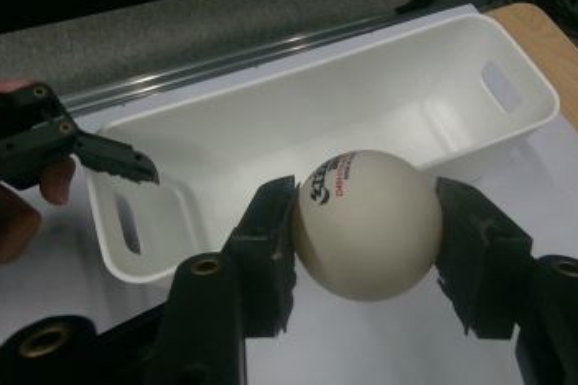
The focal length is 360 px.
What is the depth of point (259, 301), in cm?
7.6
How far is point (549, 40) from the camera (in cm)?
40.3
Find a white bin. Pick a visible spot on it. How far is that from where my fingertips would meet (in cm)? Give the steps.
Where the fingertips would meet: at (357, 208), depth ≈ 11.2 cm
White bin: at (437, 94), depth ≈ 32.1 cm
Forward = object depth - fingertip depth = 32.1 - 11.2 = 20.9 cm
Right of the fingertips ≈ 8.9 cm
Down from the fingertips ≈ -9.0 cm
Distance = √(forward² + right² + down²) = √(20.9² + 8.9² + (-9.0)²) = 24.4 cm
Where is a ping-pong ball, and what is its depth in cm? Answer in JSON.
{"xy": [366, 209], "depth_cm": 7.9}
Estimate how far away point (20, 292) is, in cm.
25.9
